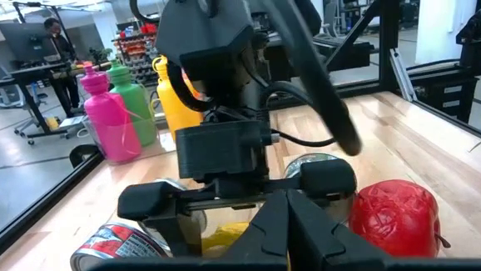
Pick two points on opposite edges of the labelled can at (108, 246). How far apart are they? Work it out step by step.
Actual size: about 6.6 cm
Endpoints: (71, 255), (152, 236)
Size in pixels = sqrt((152 - 71)^2 + (255 - 236)^2) = 83 px
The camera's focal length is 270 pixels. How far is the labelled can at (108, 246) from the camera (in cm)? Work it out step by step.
Depth = focal length * actual size / size in pixels = 270 * 6.6 / 83 = 21.5 cm
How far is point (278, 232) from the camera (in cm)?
7.0
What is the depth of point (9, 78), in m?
3.461
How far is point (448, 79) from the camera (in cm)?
71.2
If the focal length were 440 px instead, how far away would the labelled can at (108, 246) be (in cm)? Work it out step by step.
Depth = focal length * actual size / size in pixels = 440 * 6.6 / 83 = 35.0 cm
